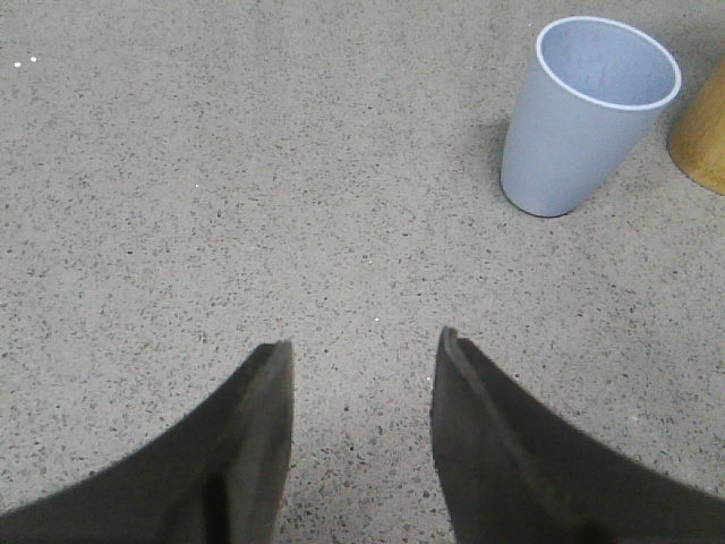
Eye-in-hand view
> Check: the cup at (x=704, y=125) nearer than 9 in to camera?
no
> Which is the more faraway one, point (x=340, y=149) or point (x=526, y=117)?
Point (x=340, y=149) lies farther out.
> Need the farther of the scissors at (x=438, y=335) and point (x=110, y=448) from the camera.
The camera can't see the scissors from here.
